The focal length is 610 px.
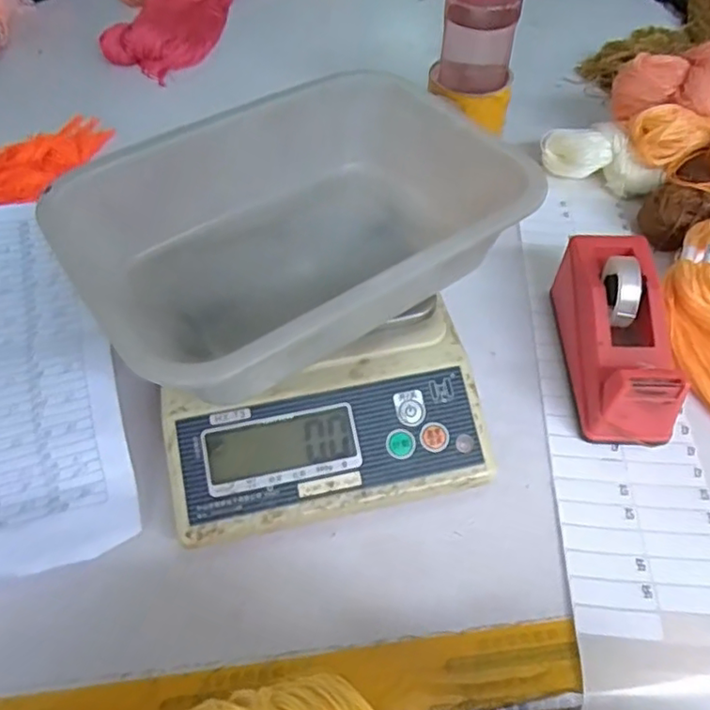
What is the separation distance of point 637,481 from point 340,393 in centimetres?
21.1

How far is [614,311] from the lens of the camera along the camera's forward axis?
0.43 m

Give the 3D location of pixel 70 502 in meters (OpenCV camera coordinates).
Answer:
(-0.184, 0.096, 0.397)

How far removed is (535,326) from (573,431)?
0.10 meters

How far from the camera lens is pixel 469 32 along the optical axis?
55.9cm

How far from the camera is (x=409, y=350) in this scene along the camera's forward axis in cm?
41.0

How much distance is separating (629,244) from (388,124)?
0.21 m

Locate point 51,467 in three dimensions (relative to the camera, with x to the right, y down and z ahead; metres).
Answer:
(-0.200, 0.074, 0.403)

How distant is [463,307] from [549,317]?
0.234 feet

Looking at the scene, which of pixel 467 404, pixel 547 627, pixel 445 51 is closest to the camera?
pixel 547 627

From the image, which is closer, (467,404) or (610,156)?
(467,404)

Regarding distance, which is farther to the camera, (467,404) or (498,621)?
(467,404)

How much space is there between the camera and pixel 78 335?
1.433 ft

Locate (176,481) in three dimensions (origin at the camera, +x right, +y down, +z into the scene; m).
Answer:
(-0.110, 0.077, 0.376)

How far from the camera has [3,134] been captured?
72.1cm

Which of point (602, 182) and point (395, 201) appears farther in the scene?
point (602, 182)

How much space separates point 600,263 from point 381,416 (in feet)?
0.68

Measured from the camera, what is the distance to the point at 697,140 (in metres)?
0.56

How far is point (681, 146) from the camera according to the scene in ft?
1.83

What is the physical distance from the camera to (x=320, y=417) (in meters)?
0.40

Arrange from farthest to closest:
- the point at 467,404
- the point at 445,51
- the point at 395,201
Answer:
the point at 445,51 → the point at 395,201 → the point at 467,404

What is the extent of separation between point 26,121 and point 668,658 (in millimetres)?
842

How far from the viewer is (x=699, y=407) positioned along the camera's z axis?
17.65 inches
